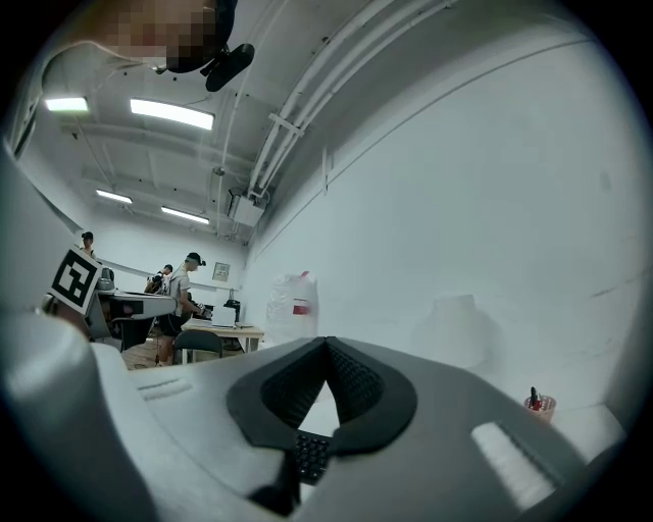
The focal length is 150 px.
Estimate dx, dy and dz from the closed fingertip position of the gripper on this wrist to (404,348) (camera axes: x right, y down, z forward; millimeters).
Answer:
(310, 293, 403)

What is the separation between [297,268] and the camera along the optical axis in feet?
4.730

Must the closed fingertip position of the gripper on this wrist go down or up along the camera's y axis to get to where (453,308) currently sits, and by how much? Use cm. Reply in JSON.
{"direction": "down", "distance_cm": 7.4}

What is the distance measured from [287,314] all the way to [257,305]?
184.6 centimetres

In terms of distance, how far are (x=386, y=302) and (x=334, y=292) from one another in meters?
0.368

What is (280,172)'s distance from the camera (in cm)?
268.1

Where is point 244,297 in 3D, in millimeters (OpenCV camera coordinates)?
(-2184, 1029, 3774)

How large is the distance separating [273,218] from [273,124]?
1.728 meters

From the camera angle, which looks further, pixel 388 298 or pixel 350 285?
pixel 350 285

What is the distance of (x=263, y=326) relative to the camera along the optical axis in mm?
1972

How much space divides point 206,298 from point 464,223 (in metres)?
5.552

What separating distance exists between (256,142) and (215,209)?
2297 mm

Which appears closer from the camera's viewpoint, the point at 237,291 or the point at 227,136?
the point at 227,136

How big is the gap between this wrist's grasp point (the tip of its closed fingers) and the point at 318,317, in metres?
0.954

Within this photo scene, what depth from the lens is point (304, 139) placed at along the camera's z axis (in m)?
2.080

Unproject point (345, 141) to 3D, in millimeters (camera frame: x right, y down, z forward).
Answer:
(196, -1201, 1342)

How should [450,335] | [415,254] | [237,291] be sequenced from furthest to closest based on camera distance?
1. [237,291]
2. [415,254]
3. [450,335]

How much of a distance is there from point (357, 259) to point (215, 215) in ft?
14.278

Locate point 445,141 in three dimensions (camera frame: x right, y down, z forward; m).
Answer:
(0.559, -0.553, 0.507)

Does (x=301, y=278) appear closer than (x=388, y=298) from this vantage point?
No

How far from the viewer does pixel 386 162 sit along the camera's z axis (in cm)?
80.0

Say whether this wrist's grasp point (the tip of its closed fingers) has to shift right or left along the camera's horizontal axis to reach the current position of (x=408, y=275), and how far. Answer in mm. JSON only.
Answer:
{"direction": "right", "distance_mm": 341}

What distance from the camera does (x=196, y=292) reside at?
3.748 meters

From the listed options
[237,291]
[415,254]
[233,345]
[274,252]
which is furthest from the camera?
[237,291]

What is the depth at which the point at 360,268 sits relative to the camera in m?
0.803

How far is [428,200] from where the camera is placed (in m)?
0.564

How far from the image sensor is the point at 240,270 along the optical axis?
4.755 m
